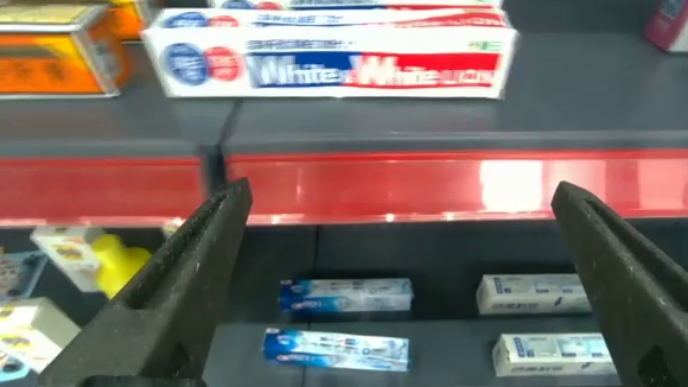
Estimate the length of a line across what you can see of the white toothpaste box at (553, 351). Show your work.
Real size ≈ 5.9 cm
Edges: (553, 334), (553, 375)
Apparent size = 375 - 334 = 41 px
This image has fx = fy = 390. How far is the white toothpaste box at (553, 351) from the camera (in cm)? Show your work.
Depth = focal length × real size / apparent size = 390 × 5.9 / 41 = 56.1 cm
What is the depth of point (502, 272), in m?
0.689
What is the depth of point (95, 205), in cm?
22.3
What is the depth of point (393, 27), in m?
0.225
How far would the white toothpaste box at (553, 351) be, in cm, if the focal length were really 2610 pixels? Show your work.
Depth = focal length × real size / apparent size = 2610 × 5.9 / 41 = 375.6 cm
